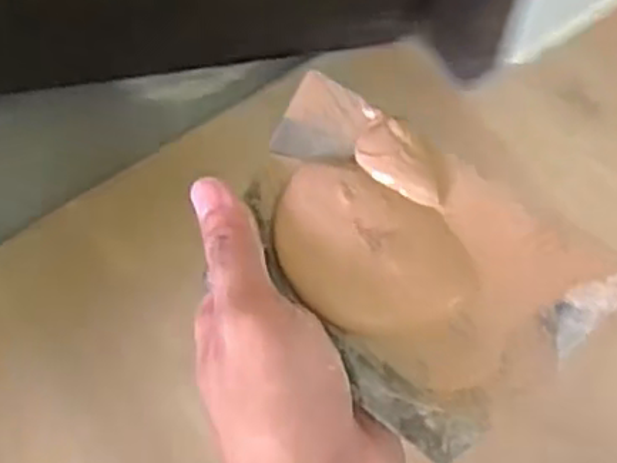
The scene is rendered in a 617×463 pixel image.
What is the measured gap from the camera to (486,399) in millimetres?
295

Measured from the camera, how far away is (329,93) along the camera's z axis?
342 millimetres

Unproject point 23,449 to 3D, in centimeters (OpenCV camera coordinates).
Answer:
(-22.5, 17.3, 70.0)

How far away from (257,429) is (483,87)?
0.544 metres

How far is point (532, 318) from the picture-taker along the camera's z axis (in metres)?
0.297

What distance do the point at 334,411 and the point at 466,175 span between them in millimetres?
99

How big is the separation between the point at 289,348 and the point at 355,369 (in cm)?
3.2

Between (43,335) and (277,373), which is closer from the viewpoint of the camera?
(277,373)

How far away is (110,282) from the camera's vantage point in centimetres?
75.6

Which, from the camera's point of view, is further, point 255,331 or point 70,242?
point 70,242

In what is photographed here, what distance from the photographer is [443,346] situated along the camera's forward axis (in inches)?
11.96

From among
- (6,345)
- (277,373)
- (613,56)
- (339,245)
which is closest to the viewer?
(277,373)

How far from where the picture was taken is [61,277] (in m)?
0.754

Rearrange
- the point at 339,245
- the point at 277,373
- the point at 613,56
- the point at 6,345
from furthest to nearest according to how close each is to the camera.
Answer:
the point at 613,56
the point at 6,345
the point at 339,245
the point at 277,373

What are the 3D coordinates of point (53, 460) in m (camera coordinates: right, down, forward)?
(-0.202, 0.182, 0.700)

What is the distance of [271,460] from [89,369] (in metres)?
0.485

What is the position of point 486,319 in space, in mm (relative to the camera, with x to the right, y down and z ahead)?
(62, 31, 302)

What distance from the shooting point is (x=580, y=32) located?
79.2 cm

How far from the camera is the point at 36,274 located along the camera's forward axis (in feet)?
2.465

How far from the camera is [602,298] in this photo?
293 mm

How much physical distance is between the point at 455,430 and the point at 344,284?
64 mm

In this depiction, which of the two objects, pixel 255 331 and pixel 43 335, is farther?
pixel 43 335

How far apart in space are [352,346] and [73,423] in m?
0.467
